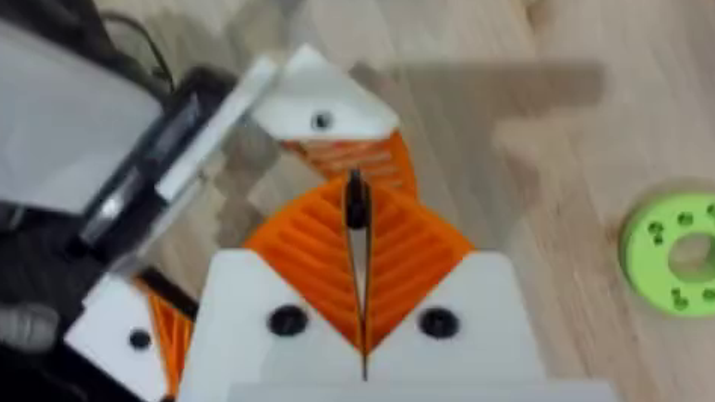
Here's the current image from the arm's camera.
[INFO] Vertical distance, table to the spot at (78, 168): 9 inches
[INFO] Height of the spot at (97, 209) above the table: 8 inches
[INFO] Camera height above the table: 16 inches
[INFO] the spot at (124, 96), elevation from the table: 8 inches
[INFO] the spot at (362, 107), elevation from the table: 7 inches
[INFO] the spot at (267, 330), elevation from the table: 12 inches
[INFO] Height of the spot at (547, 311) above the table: 0 inches
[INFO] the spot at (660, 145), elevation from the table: 0 inches
